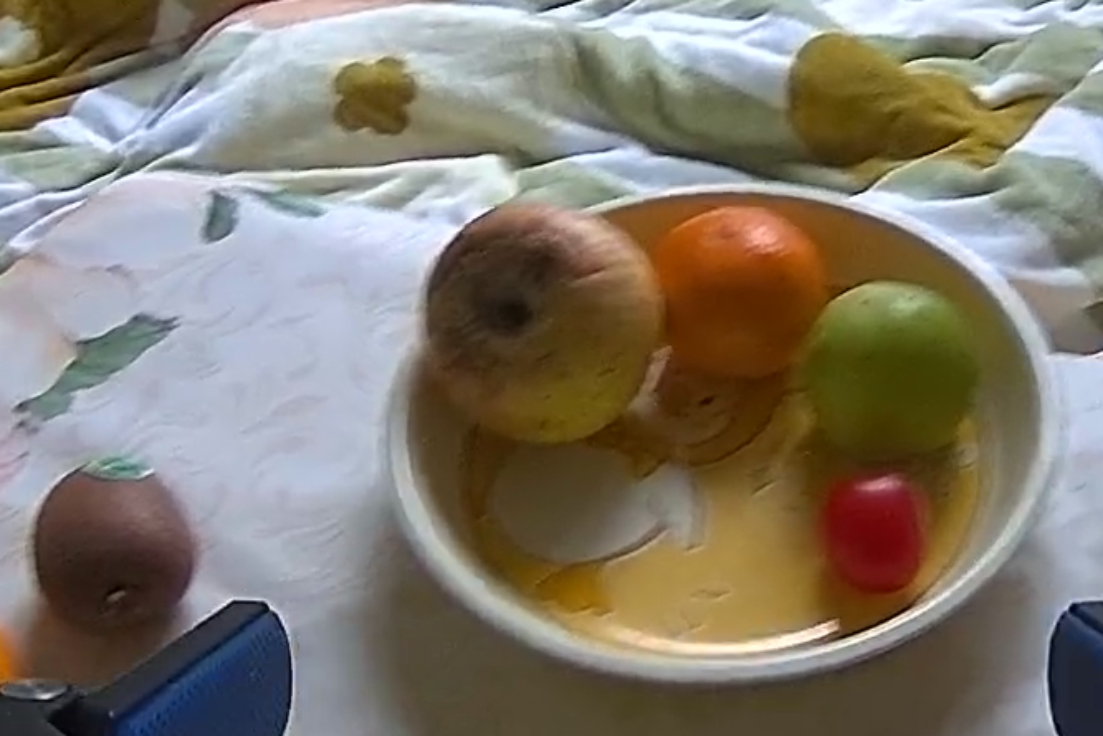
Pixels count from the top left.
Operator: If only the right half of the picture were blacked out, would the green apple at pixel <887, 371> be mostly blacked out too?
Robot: yes
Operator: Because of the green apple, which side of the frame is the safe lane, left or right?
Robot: left
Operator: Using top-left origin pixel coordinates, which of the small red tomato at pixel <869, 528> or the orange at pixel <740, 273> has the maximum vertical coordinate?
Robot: the small red tomato
